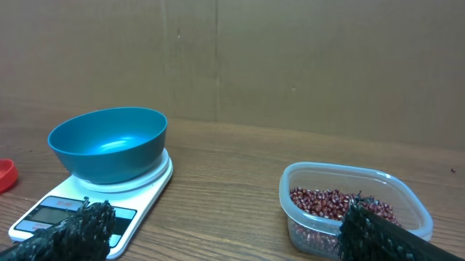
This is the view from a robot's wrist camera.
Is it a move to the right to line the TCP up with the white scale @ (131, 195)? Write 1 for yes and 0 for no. 0
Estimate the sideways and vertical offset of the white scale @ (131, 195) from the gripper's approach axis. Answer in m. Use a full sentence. The in-plane displacement from the gripper axis to the white scale @ (131, 195) amounts to 0.14 m to the left and 0.16 m down.
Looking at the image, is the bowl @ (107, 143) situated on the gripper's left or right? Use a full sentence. The side of the gripper that the bowl @ (107, 143) is on is the left.
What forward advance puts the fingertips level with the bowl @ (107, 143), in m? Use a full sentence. Depth-wise, along the approach, the bowl @ (107, 143) lies in front of the fingers by 0.30 m.
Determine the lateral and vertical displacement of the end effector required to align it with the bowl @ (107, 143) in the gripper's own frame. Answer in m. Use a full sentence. To center the bowl @ (107, 143) on the tool axis, the gripper moves 0.22 m to the left and 0.13 m down.
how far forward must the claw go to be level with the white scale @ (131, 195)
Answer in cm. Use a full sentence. Counting only the direction the gripper points, the white scale @ (131, 195) is ahead of the jaw tips by 20 cm.
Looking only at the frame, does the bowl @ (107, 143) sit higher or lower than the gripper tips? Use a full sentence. In the frame, the bowl @ (107, 143) appears higher than the gripper tips.
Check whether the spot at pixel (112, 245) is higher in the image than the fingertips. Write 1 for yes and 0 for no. 0.
